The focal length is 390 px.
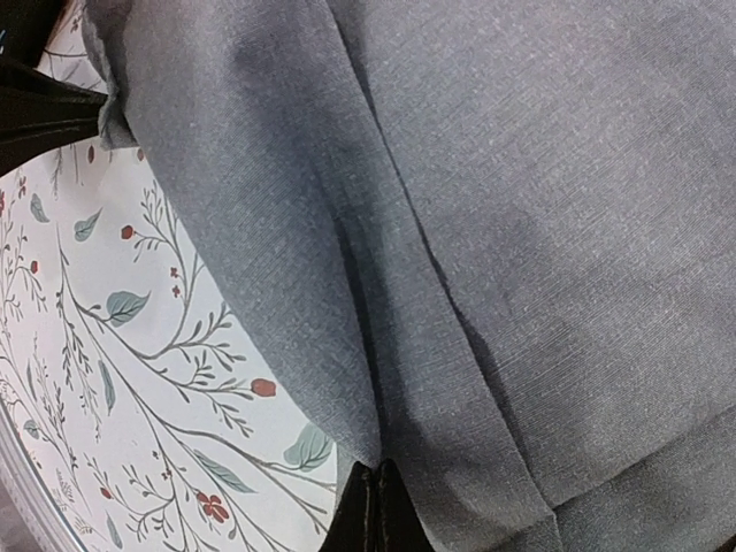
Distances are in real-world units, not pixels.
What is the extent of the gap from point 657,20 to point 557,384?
0.341ft

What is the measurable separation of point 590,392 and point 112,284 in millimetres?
175

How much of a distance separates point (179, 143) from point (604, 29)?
0.138 m

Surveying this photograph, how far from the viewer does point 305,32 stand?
0.099 meters

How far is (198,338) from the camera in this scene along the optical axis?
0.408 feet

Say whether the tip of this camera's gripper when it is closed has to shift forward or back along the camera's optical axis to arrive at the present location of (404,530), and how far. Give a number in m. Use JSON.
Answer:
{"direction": "back", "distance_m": 0.032}

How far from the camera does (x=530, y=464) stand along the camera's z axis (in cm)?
9.4

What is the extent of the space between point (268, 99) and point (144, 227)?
7.1 centimetres

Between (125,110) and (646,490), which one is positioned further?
(125,110)

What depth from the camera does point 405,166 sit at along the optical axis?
0.323 ft

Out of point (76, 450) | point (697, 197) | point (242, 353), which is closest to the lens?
point (697, 197)

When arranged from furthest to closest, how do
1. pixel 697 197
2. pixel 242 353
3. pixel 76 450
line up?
pixel 76 450 → pixel 242 353 → pixel 697 197

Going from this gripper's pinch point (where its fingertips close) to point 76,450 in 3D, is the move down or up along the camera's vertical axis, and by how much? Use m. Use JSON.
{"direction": "down", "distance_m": 0.049}

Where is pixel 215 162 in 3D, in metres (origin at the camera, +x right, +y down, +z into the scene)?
(-0.047, -0.034, 0.109)

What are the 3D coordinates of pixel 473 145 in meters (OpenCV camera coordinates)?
(0.026, -0.032, 0.093)

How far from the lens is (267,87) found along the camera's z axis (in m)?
0.102

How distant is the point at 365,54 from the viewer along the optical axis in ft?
0.321

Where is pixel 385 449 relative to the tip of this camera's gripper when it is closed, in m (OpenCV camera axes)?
(0.003, -0.002, 0.011)

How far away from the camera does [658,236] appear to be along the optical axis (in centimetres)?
8.2

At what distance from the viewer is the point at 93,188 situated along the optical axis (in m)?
0.142

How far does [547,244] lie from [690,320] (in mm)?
47

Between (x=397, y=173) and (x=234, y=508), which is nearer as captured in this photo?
(x=397, y=173)

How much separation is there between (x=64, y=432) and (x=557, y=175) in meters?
0.266

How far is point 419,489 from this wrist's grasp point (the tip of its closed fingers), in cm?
1.8

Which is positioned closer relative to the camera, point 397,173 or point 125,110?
point 397,173

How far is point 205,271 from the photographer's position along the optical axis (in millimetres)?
121

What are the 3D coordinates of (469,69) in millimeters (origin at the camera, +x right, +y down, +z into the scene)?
(26, -54, 92)
